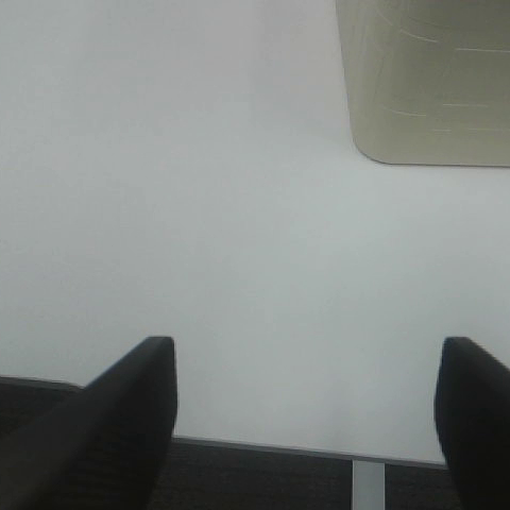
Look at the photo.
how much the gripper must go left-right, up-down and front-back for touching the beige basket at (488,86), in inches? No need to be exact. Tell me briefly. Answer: 5 inches right, 2 inches up and 10 inches forward.
